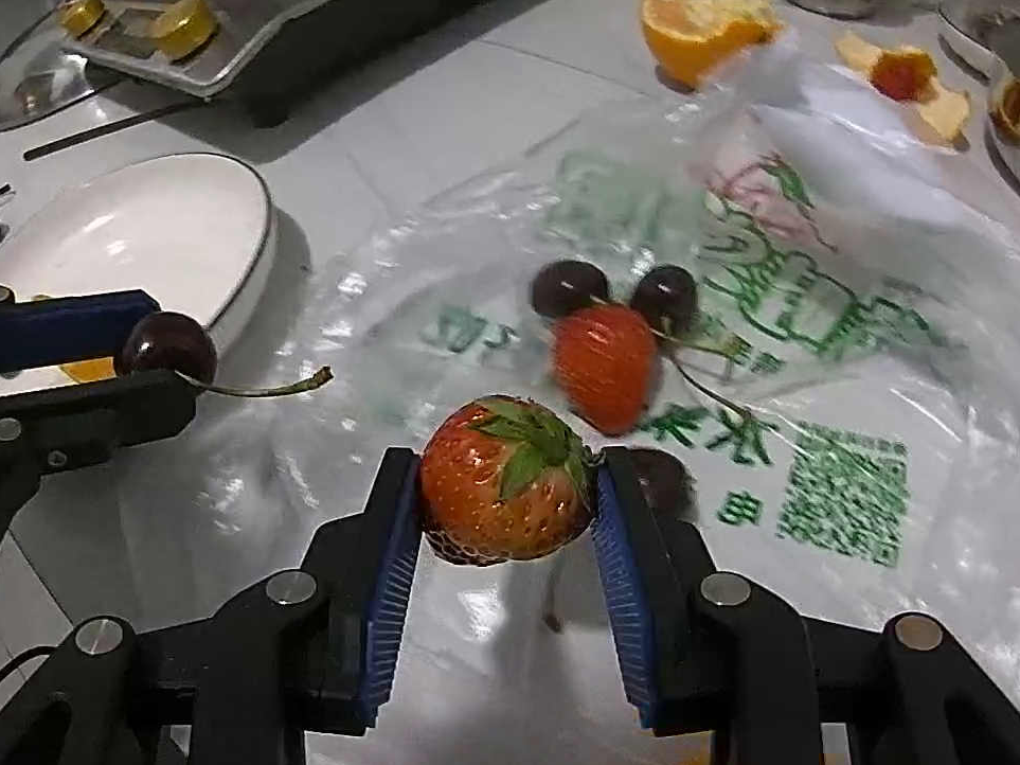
true width of the strawberry at <506, 492>: 3.0 cm
plate position in the image: <155, 227>
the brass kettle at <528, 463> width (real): can't see any brass kettle
bag (x, y): <991, 365>
